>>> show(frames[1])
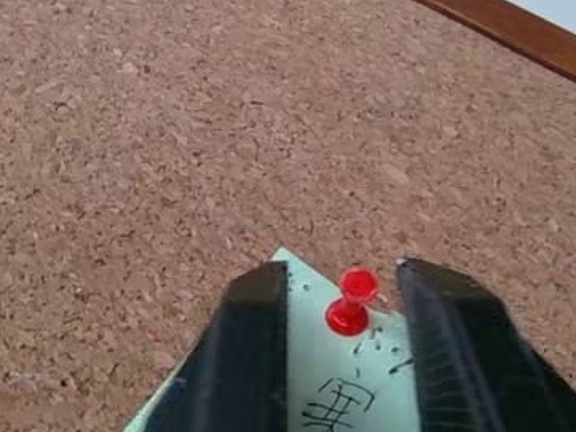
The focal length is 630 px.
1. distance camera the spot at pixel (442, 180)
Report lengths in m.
0.137
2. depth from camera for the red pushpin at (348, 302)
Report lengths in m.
0.110
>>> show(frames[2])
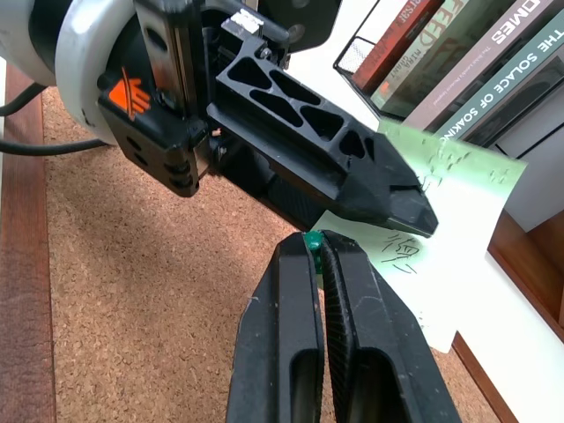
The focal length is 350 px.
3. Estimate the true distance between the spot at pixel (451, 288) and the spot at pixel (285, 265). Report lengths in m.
0.068
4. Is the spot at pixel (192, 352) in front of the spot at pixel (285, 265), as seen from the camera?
Nope
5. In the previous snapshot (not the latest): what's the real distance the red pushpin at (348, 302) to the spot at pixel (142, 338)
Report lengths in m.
0.036
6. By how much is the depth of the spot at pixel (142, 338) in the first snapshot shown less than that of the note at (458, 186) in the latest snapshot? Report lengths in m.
0.021
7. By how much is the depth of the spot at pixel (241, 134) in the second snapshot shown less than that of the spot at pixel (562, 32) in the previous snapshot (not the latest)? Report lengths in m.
0.071
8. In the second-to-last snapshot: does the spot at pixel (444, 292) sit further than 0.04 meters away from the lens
Yep
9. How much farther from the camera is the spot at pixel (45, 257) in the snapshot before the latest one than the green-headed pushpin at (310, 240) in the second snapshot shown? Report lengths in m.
0.022
